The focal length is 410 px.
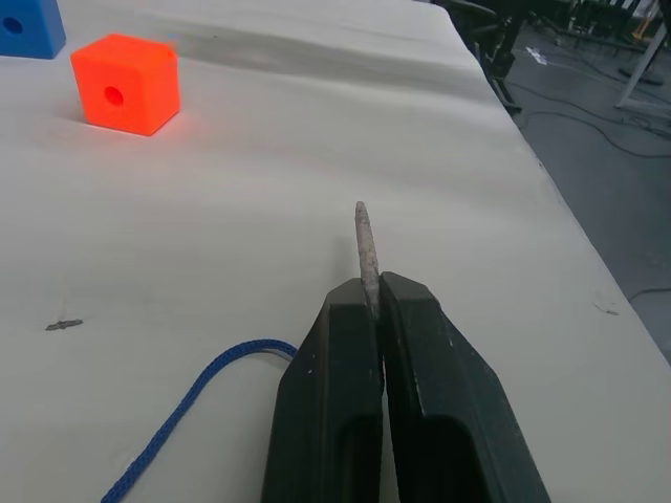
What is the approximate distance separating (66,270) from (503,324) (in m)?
0.12

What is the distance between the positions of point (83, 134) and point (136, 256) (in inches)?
3.12

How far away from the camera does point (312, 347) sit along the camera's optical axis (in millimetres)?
74

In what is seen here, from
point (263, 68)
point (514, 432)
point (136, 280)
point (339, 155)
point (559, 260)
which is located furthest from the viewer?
point (263, 68)

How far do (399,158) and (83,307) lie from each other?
139 mm

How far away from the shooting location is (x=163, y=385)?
0.300 ft

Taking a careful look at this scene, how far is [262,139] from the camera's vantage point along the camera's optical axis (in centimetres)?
18.4

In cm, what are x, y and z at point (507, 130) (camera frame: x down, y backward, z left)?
(-6.9, -23.6, -9.9)

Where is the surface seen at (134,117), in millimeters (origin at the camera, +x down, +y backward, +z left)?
(-53, -164, 81)

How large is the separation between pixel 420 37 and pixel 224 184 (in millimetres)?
312

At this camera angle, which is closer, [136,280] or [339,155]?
[136,280]

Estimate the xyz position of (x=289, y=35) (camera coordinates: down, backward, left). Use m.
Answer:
(-0.168, -0.322, 0.036)

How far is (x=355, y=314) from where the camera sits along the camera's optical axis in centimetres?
7.6

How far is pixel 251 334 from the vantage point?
0.10m

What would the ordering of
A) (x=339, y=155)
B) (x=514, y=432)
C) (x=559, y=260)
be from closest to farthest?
(x=514, y=432), (x=559, y=260), (x=339, y=155)

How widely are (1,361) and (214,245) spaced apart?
5.8 cm

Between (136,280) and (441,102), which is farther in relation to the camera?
(441,102)

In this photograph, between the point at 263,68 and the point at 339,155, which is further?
the point at 263,68

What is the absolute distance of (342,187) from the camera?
0.539 feet

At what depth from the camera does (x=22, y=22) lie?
19.6 cm

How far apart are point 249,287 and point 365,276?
0.04m

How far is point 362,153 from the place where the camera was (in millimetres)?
189

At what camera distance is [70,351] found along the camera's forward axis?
9.4 cm
